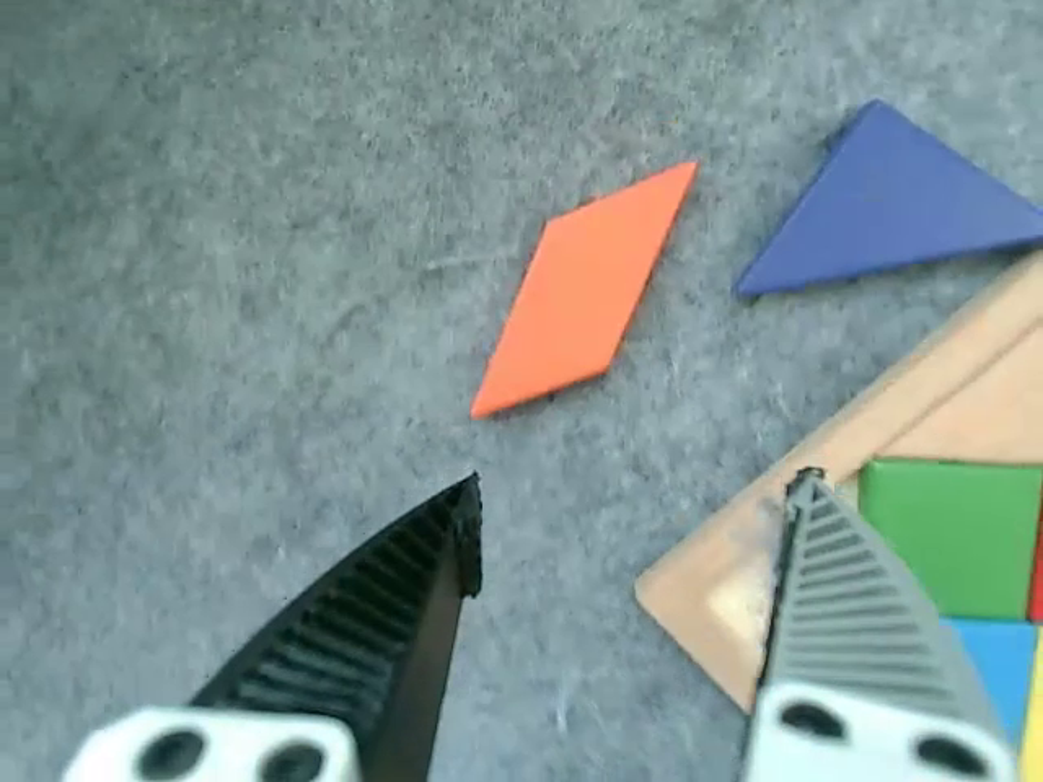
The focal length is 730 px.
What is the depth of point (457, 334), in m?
0.178
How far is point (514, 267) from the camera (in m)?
0.173
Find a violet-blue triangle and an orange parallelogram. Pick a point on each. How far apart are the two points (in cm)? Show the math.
Violet-blue triangle: at (893, 202), depth ≈ 15.1 cm
Orange parallelogram: at (589, 287), depth ≈ 16.2 cm
Offset across the image ≈ 6.3 cm
Depth offset = 16.2 − 15.1 = 1.1 cm
Straight-line distance = √(offset across the image² + depth offset²) = √(6.3² + 1.1²) = 6.4 cm
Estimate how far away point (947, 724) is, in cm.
7.3
